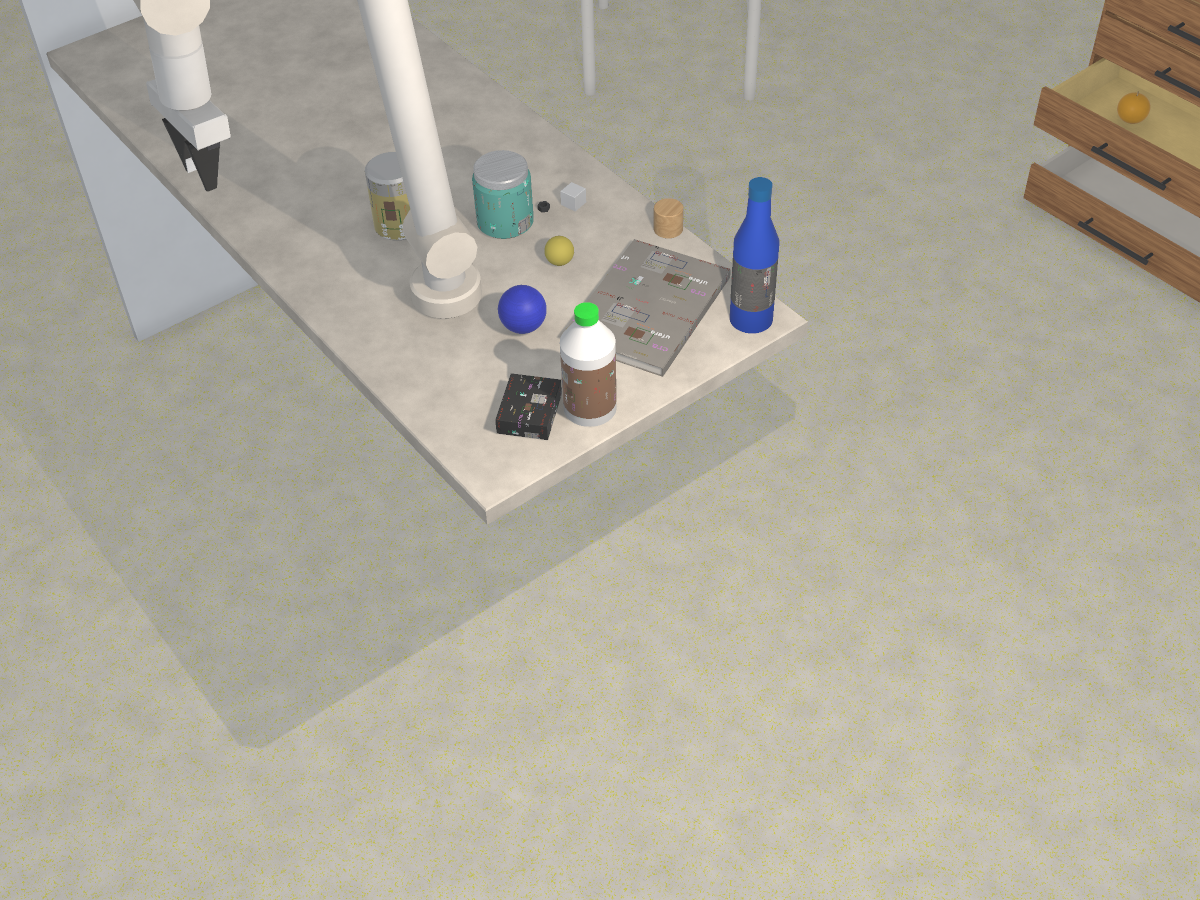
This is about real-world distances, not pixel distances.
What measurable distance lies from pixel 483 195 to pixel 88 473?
3.651 feet

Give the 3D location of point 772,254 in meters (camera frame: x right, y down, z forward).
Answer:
(0.225, -0.255, 1.974)

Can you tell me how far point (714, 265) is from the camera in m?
2.141

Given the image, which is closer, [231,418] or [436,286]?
[436,286]

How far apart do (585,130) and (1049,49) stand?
1.171 m

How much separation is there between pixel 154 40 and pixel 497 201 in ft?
2.024

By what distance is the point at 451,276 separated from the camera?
205.6cm

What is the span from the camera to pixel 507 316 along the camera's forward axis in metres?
2.037

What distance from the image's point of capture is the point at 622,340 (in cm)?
204.2

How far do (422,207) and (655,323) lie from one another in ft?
1.151

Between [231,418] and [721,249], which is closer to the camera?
[231,418]

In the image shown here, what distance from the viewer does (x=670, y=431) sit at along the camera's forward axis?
2.867 m

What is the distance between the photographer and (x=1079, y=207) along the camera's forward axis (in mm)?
3186

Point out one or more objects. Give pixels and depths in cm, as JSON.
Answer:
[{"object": "ball", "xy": [559, 250], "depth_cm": 214.1}, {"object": "jar", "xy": [502, 194], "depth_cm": 214.9}]

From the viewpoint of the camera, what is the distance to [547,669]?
2511 millimetres

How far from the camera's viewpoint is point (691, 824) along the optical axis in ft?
7.592

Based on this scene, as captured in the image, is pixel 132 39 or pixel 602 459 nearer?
pixel 132 39

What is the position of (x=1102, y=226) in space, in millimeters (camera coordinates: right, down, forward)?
(1051, -467, 3162)
